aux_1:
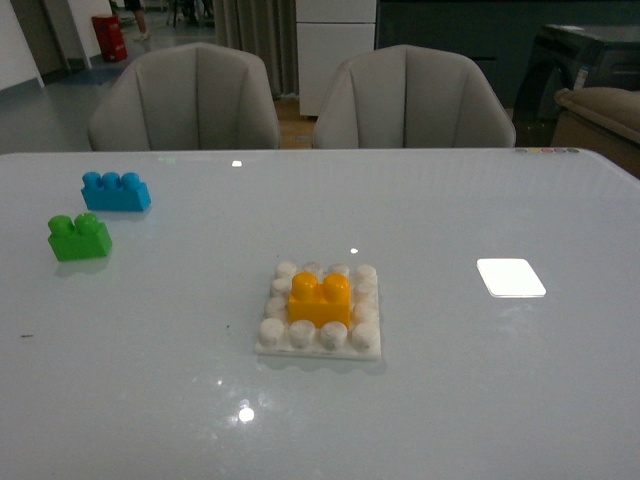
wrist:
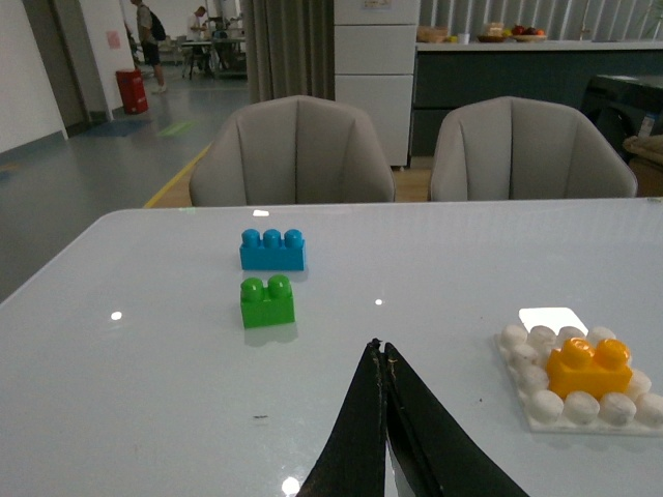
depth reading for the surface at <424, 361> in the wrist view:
461 millimetres
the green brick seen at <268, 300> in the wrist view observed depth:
497 millimetres
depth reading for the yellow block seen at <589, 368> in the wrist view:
379 millimetres
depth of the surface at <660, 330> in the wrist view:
496 millimetres
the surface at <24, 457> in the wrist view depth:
369 millimetres
